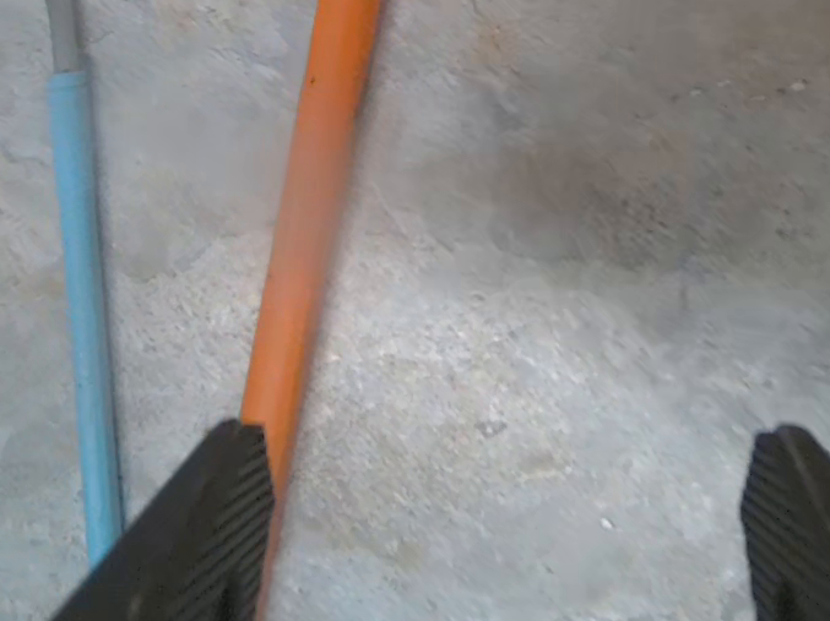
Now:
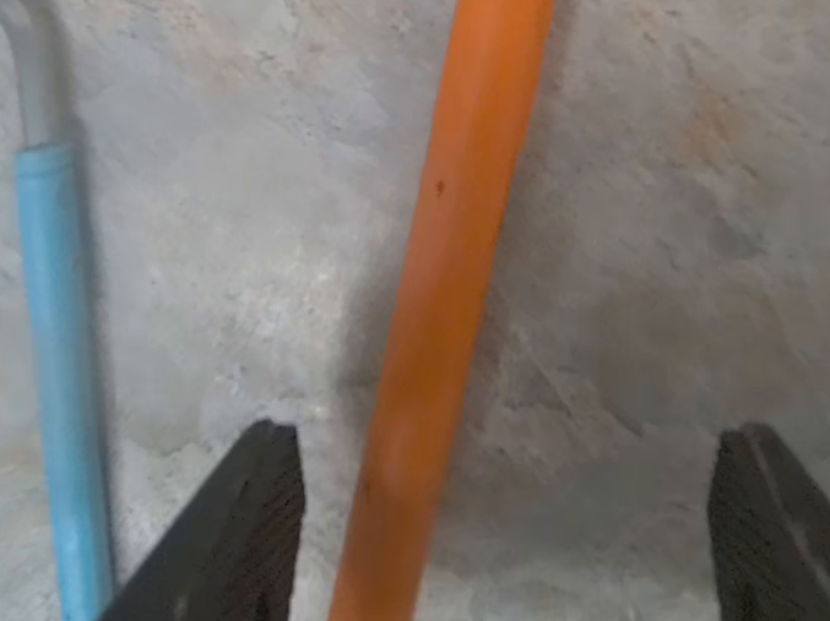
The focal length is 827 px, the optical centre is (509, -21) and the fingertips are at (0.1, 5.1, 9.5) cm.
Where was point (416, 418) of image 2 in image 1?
[303, 238]
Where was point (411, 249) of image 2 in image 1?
[298, 128]
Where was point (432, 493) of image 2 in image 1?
[312, 282]
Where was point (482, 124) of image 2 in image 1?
[341, 43]
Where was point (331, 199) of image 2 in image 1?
[253, 102]
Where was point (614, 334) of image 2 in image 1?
[434, 184]
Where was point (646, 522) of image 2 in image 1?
[457, 310]
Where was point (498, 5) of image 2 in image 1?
out of view
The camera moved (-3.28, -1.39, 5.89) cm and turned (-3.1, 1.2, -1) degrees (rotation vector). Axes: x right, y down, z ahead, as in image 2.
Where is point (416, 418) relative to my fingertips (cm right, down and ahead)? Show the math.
Match in image 1: (303, 238)
Lens distortion: small
Without the rotation = (303, 238) rotated by (3.1, -1.2, 1) degrees = (284, 187)
Disparity in y = 187 - 418 = -231 px
Pixels from centre = 187 - (-21) = 208 px
Depth = (focal length · move down - pixels from centre · move ahead) / disparity = (827 · (-1.39) - 208 · 5.89) / (-231) = (-1149.53 - 1225.12) / (-231) = -2374.65 / (-231) = 10.3 cm
Right of the camera ≈ -1.2 cm
Down from the camera ≈ 5.1 cm
From the fingertips = (right, down, depth) - fingertips = (-1.2, 5.1, 10.3) - (0.1, 5.1, 9.5) = (-1.3, 0.0, 0.8) cm
Between the fingers? maybe
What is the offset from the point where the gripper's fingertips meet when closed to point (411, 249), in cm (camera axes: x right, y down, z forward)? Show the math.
Match in image 1: (298, 128)
Lens distortion: small
Without the rotation = (298, 128) rotated by (3.1, -1.2, 1) degrees = (279, 79)
Disparity in y = 79 - 249 = -170 px
Pixels from centre = 79 - (-21) = 100 px
Depth = (focal length · move down - pixels from centre · move ahead) / disparity = (827 · (-1.39) - 100 · 5.89) / (-170) = (-1149.53 - 589) / (-170) = -1738.53 / (-170) = 10.2 cm
Right of the camera ≈ -1.2 cm
Down from the camera ≈ 3.1 cm
From the fingertips = (right, down, depth) - fingertips = (-1.2, 3.1, 10.2) - (0.1, 5.1, 9.5) = (-1.3, -2.0, 0.7) cm
Between the fingers? maybe
